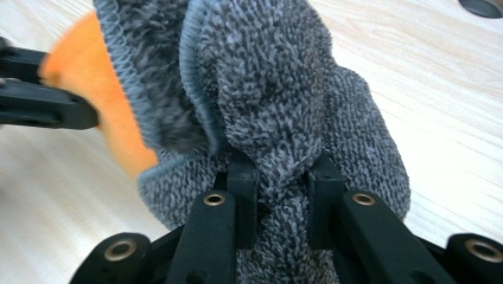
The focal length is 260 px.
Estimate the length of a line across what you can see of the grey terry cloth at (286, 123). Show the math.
Actual span: about 8.2 cm
Opposite edges: (157, 155), (374, 103)
Span in the image = sqrt((374 - 157)^2 + (155 - 103)^2) = 223 px
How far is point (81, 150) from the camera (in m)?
0.22
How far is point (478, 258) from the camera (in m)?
0.05
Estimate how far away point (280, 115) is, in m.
0.07
